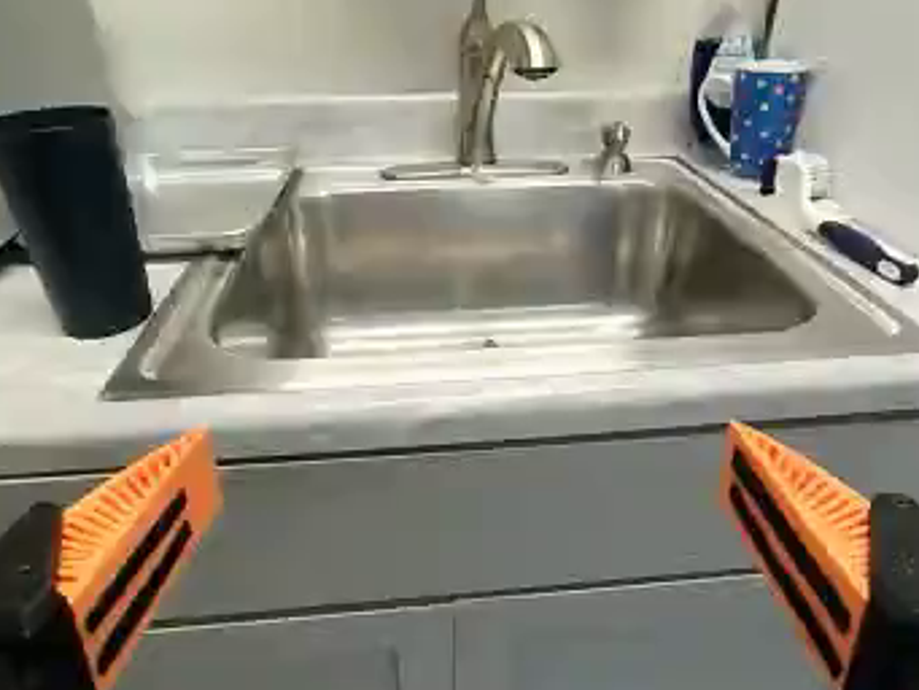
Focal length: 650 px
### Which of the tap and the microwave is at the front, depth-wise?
In the depth comparison of the tap and the microwave, the closer one is the microwave.

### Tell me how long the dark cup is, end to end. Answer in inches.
The physical length of the dark cup comes to roughly 7.4 inches.

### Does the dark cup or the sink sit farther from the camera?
Of the dark cup and the sink, the more remote from the camera is the sink.

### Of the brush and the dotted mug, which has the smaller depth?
Depth-wise, of the brush and the dotted mug, the nearer is the brush.

